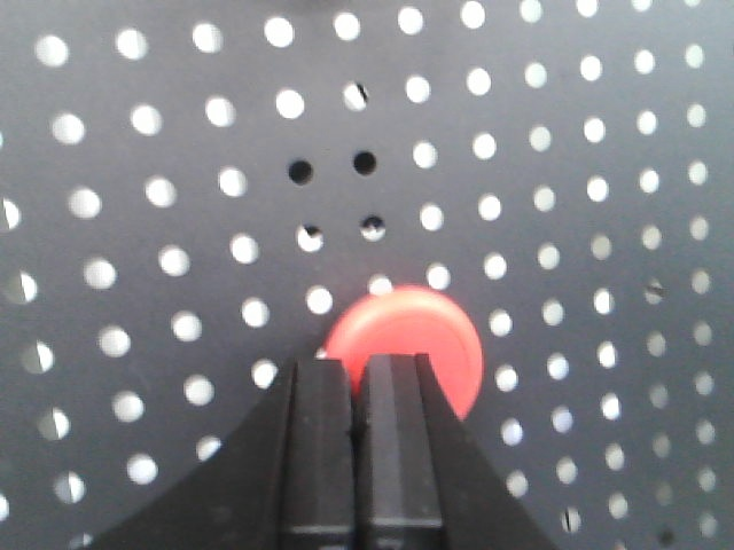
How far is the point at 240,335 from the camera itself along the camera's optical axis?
5.49 inches

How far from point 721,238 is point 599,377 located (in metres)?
0.056

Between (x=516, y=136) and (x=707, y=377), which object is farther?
(x=707, y=377)

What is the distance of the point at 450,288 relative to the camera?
15.0cm

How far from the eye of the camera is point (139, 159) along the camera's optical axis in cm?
12.9

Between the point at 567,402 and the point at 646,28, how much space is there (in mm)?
106

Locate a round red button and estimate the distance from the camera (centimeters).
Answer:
(419, 332), 13.5 centimeters

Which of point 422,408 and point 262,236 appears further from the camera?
point 262,236

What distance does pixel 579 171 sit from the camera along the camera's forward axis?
0.507 feet

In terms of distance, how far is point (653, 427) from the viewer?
6.69 inches

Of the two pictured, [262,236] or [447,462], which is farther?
[262,236]

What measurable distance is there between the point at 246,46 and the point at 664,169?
0.119m

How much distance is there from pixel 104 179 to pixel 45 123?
0.66 inches

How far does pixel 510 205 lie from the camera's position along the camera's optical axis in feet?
0.495

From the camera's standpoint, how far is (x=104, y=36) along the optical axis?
124 mm

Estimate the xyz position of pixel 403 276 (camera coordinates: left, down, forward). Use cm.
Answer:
(-1.3, 0.6, 14.7)

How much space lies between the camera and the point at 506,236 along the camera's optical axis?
15.2cm

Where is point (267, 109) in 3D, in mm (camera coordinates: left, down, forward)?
(21, -34, 134)
